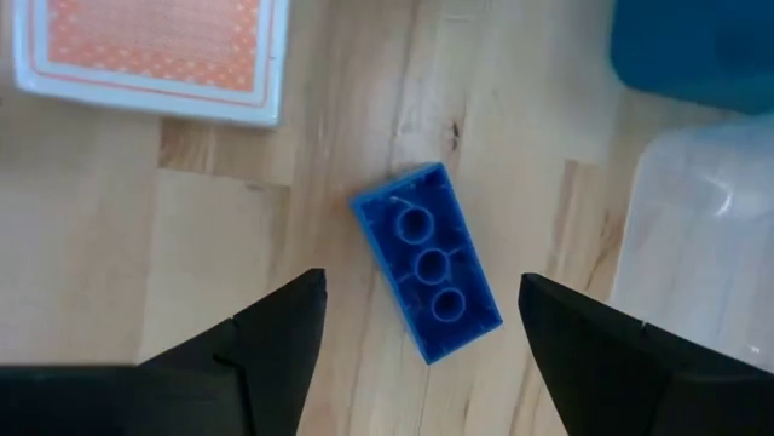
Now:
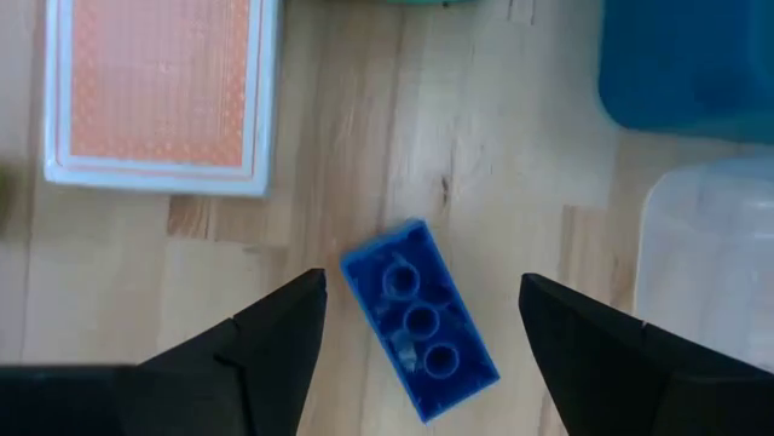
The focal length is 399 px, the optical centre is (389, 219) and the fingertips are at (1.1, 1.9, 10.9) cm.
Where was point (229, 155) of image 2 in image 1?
[238, 76]
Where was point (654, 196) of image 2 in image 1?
[647, 158]
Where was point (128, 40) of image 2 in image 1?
out of view
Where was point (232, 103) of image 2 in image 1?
[244, 18]
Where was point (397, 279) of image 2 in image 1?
[408, 222]
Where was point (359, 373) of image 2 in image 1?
[362, 315]
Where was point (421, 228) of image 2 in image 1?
[438, 171]
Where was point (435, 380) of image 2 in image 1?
[442, 324]
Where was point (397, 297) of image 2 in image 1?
[409, 240]
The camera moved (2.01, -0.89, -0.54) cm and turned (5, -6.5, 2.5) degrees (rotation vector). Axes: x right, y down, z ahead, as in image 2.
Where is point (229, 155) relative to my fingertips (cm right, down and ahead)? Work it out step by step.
In image 1: (238, 76)
Lens distortion: small
Corrected for the turn = (238, 76) rotated by (-5, 6.5, -2.5) degrees = (286, 124)
Parallax in x = 286 − 229 = 57 px
Pixels from centre = 286 − 389 = -103 px
Depth = (focal length × move right − pixels from centre × move ahead) ÷ parallax = (399 × 2.01 − (-103) × (-0.54)) ÷ 57 = (801.99 − 55.62) ÷ 57 = 746.37 ÷ 57 = 13.1 cm
Right of the camera = (x − centre x) × depth ÷ focal length = (229 − 389) × 13.1 ÷ 399 = -5.3 cm
Down from the camera = (y − centre y) × depth ÷ focal length = (155 − 219) × 13.1 ÷ 399 = -2.1 cm
Offset = (right, down, depth) − fingertips = (-5.3, -2.1, 13.1) − (1.1, 1.9, 10.9) = (-6.4, -4.0, 2.2) cm
Would closing now pinch that exact spot? no
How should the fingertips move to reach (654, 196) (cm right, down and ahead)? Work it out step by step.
In image 1: (647, 158)
Lens distortion: small
Corrected for the turn = (647, 158) rotated by (-5, 6.5, -2.5) degrees = (711, 177)
Parallax in x = 711 − 654 = 57 px
Pixels from centre = 711 − 389 = 322 px
Depth = (focal length × move right − pixels from centre × move ahead) ÷ parallax = (399 × 2.01 − 322 × (-0.54)) ÷ 57 = (801.99 − (-173.88)) ÷ 57 = 975.87 ÷ 57 = 17.1 cm
Right of the camera = (x − centre x) × depth ÷ focal length = (654 − 389) × 17.1 ÷ 399 = 11.4 cm
Down from the camera = (y − centre y) × depth ÷ focal length = (196 − 219) × 17.1 ÷ 399 = -1.0 cm
Offset = (right, down, depth) − fingertips = (11.4, -1.0, 17.1) − (1.1, 1.9, 10.9) = (10.3, -2.9, 6.2) cm
Would closing now pinch that exact spot? no
